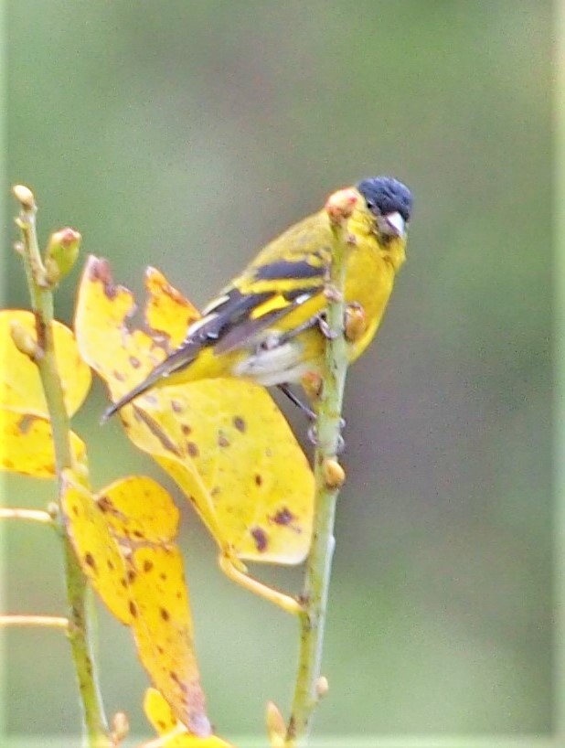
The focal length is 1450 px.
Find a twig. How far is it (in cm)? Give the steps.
Pixel: (322, 483)
Edges: (299, 743), (345, 190)
Size in pixels = √((345 − 299)² + (743 − 190)²) = 555 px
Physical size ≈ 13.5 cm
Distance from the camera = focal length × physical size / size in pixels = 1450 × 13.5 / 555 = 35.3 cm
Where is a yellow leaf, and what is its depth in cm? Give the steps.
Pixel: (199, 424)
Edges: (84, 273), (303, 556)
Size in pixels = √((303 − 84)² + (556 − 273)²) = 358 px
Physical size ≈ 9.9 cm
Distance from the camera = focal length × physical size / size in pixels = 1450 × 9.9 / 358 = 40.1 cm
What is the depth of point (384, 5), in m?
0.55
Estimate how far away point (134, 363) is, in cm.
40.4
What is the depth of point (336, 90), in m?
0.57
